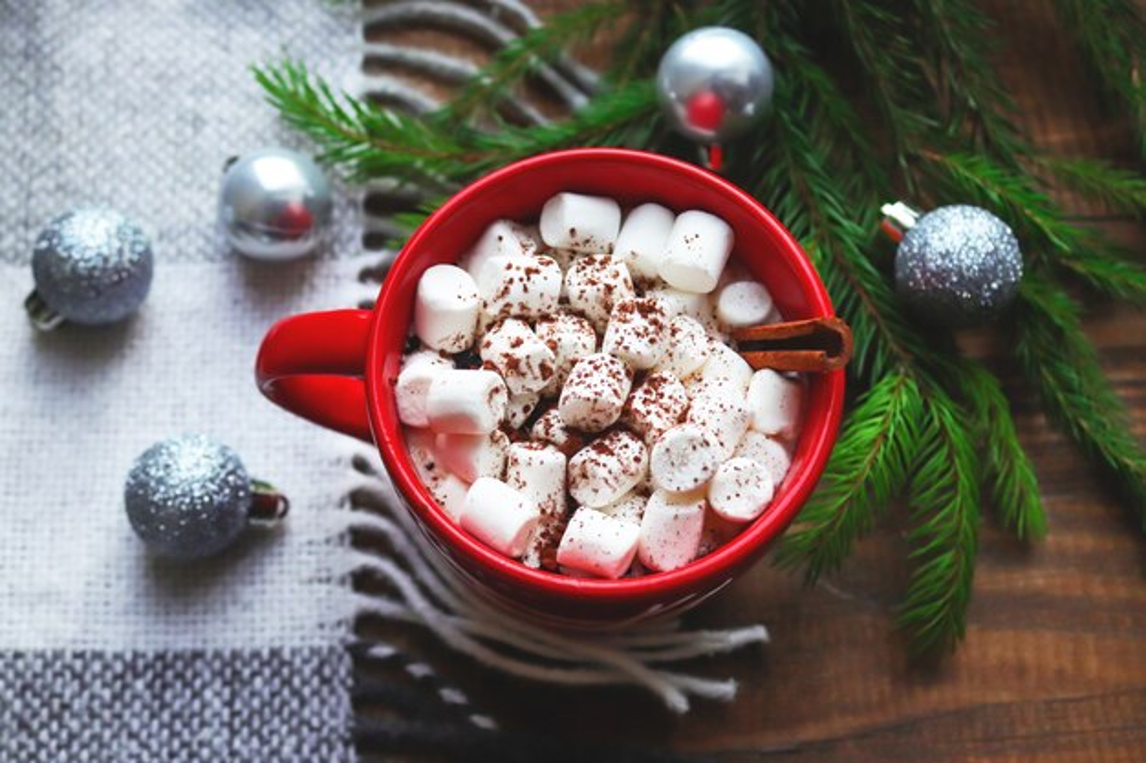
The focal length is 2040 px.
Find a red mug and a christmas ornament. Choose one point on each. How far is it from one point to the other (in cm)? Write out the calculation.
Red mug: pixel (378, 335), depth ≈ 47.4 cm
Christmas ornament: pixel (194, 498), depth ≈ 52.9 cm
Difference in the image plane ≈ 6.7 cm
Depth difference = 52.9 - 47.4 = 5.5 cm
Total distance = √(difference in the image plane² + depth difference²) = √(6.7² + 5.5²) = 8.7 cm
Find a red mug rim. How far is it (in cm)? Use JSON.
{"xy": [555, 580], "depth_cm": 45.7}
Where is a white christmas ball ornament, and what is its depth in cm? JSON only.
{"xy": [714, 85], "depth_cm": 53.4}
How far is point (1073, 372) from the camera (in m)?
0.547
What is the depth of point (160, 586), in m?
0.550
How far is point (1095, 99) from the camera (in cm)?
58.1
